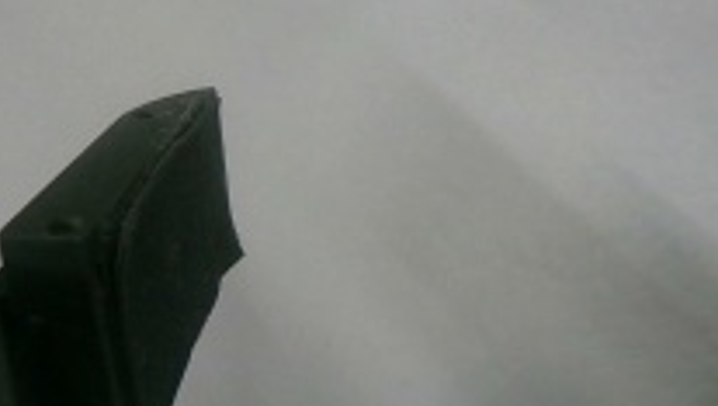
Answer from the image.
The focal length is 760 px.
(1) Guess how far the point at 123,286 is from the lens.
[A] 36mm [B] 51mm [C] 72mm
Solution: C
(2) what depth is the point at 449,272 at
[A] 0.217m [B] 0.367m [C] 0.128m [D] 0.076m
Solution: C
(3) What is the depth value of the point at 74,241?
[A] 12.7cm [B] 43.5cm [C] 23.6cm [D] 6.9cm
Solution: D
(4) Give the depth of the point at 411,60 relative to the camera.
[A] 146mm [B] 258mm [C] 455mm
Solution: A
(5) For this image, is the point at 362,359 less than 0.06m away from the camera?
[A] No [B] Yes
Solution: A
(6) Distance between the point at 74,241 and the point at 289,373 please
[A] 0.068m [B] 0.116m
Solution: A
